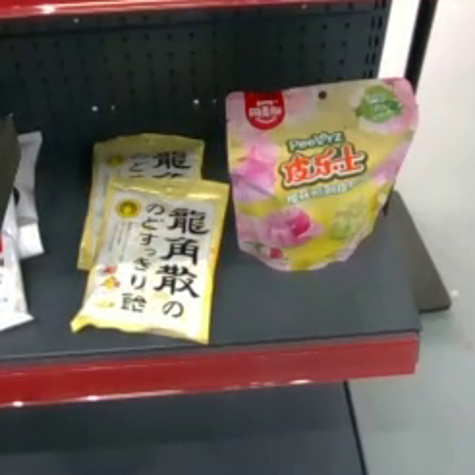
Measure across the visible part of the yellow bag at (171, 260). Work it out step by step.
Physical span ~ 11.8 cm
Edge pixels: (100, 249), (215, 267)
Apparent span = sqrt((215 - 100)**2 + (267 - 249)**2) = 116 px
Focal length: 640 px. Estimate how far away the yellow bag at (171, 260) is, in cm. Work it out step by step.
Depth = focal length * physical span / apparent span = 640 * 11.8 / 116 = 65.1 cm
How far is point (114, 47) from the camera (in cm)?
71.8
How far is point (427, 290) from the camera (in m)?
1.207
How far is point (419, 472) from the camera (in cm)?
101.0
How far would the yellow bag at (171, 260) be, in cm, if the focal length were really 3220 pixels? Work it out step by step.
Depth = focal length * physical span / apparent span = 3220 * 11.8 / 116 = 327.6 cm
